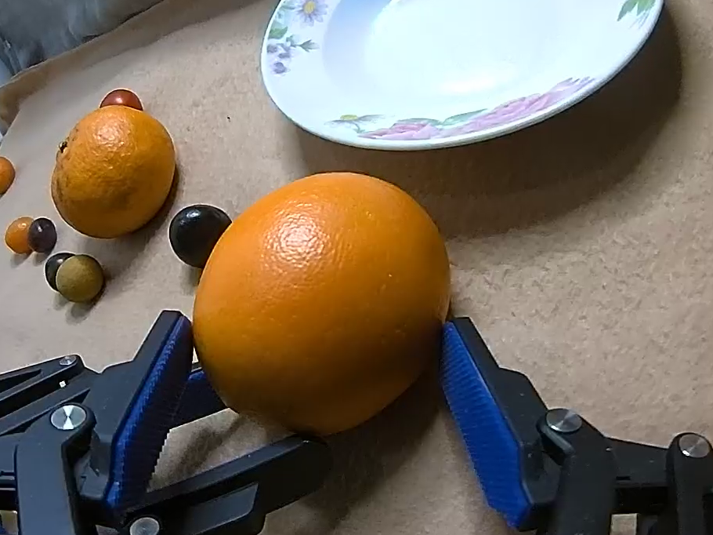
**Question:** Estimate, in the real 3D scene, the distance from the flowered white plate seen at (469,11) to the orange seen at (321,301). Use a full sentence.
**Answer:** The distance separating the flowered white plate seen at (469,11) and the orange seen at (321,301) is roughly 15.9 cm.

**Question:** Along the viewing direction, how far away is the orange seen at (321,301)? Use a full sentence.
**Answer:** The distance from the camera to the orange seen at (321,301) is 10.3 cm.

**Question:** Does the width of the orange seen at (321,301) exceed 2.9 cm? (yes/no)
**Answer:** yes

**Question:** Give me the depth of the flowered white plate. Use a full sentence.
**Answer:** Judging by eye, the flowered white plate is 19.8 cm from the camera.

